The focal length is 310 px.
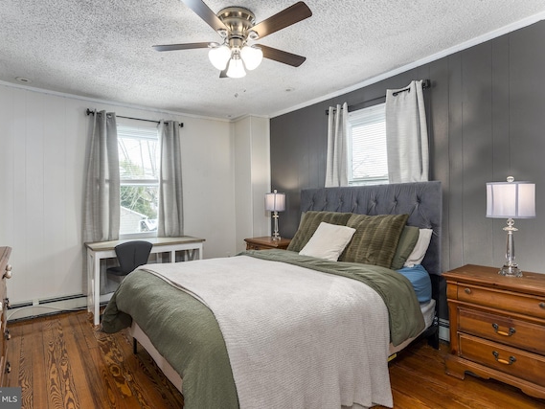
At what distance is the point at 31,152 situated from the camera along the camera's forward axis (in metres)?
3.47

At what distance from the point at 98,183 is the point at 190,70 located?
186 centimetres

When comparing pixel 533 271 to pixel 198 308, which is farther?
pixel 533 271

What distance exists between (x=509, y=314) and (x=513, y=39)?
6.60 feet

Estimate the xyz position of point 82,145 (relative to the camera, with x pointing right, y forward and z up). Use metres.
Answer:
(-2.34, 3.79, 0.73)

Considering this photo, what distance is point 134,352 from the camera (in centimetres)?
259

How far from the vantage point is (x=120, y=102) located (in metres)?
4.04

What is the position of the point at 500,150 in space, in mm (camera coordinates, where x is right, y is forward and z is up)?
(1778, 2517, 419)

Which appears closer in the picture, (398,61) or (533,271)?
(533,271)

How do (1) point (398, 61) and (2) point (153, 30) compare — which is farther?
(1) point (398, 61)

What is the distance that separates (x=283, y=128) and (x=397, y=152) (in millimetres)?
1948

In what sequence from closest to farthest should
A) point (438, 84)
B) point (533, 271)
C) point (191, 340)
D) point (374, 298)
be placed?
point (191, 340) < point (374, 298) < point (533, 271) < point (438, 84)

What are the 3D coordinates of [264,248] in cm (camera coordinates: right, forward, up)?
(-10, 404, -57)

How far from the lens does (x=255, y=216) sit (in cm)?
474

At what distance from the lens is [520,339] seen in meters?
1.99

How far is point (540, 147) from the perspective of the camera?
2319mm

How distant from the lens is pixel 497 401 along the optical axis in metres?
2.01

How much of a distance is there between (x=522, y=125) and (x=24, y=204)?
4.80m

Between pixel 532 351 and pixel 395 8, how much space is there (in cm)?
235

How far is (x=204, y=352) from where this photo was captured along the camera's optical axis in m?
1.35

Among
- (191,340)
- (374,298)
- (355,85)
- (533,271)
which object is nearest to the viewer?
(191,340)

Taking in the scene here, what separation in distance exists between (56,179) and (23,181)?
0.32 m

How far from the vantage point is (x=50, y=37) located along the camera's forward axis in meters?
2.41
